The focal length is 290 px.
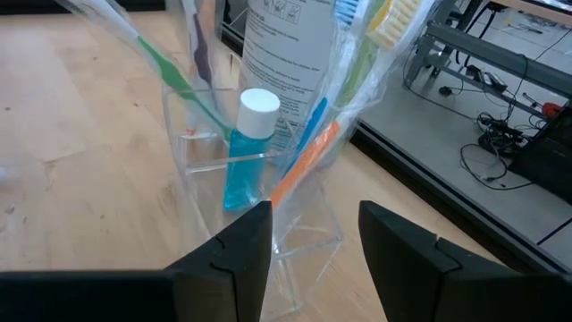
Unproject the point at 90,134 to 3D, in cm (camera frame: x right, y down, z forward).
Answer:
(-17.2, -2.4, 24.9)

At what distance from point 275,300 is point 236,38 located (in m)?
0.370

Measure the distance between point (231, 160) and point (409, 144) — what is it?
189.6 centimetres

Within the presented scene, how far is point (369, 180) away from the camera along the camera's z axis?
0.897 feet

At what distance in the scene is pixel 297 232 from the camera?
0.215 metres

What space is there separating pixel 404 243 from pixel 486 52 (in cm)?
249.7

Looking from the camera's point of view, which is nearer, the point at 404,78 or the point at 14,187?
the point at 14,187

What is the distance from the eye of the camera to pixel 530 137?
1.927m

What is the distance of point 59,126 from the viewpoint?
0.249 m

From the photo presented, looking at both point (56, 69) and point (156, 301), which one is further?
point (56, 69)

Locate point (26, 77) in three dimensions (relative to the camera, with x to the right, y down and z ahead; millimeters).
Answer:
(-265, -86, 290)

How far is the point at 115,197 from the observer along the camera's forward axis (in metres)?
0.208

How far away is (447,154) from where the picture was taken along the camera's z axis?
186.4 cm

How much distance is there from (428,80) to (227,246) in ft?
10.182

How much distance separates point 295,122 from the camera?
22.2 centimetres

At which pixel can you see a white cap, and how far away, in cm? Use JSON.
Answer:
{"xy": [259, 111], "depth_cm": 15.5}

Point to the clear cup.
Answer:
[300,234]

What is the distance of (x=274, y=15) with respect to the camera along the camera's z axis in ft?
0.598
